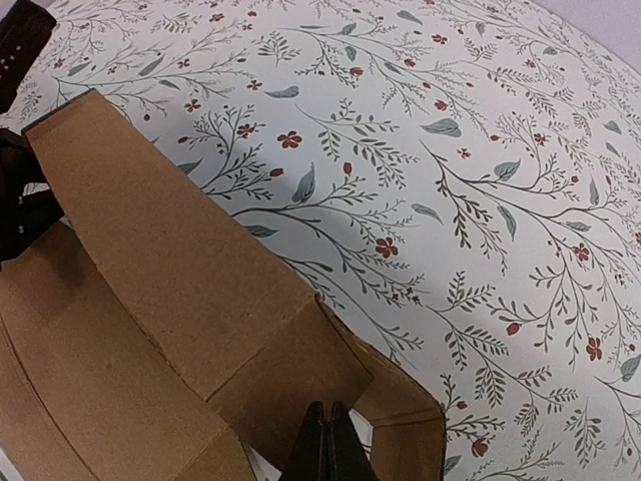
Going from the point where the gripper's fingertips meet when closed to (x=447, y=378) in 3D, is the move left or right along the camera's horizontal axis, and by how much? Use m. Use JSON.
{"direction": "right", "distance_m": 0.075}

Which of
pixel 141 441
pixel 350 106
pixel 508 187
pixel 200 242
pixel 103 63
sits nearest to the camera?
pixel 200 242

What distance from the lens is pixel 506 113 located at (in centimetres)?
26.0

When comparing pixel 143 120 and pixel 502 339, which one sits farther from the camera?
pixel 143 120

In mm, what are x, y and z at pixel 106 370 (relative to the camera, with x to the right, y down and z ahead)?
(-124, 76, 160)

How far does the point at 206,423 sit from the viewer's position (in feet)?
0.513

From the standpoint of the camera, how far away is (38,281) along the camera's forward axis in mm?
177

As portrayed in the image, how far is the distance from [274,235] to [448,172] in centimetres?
13.2

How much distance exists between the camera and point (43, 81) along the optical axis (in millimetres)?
282

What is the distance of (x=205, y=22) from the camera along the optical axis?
30.2cm

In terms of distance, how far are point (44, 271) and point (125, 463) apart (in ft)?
0.451

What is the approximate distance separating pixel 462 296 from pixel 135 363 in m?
0.202

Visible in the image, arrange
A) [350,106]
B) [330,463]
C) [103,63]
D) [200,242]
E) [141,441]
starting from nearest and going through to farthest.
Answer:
[330,463]
[200,242]
[141,441]
[350,106]
[103,63]

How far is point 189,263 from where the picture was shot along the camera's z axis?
106 millimetres

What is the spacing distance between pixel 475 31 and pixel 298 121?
0.241 metres

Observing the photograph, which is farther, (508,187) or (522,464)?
(508,187)

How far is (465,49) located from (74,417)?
1.446 ft

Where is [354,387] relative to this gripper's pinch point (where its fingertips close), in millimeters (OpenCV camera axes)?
(10, -2, 15)

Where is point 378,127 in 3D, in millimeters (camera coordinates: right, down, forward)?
(43, -84, 249)

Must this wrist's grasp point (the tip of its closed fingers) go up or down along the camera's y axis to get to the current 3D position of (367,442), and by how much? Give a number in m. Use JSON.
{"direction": "down", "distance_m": 0.065}

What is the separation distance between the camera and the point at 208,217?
0.116 meters

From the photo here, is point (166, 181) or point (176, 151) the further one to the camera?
point (176, 151)

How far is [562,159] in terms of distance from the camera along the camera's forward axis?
246mm

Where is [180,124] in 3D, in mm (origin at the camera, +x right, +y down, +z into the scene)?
(-114, -91, 250)

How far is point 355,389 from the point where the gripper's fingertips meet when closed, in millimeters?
18

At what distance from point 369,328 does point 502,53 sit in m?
0.315

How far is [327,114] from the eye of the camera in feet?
0.828
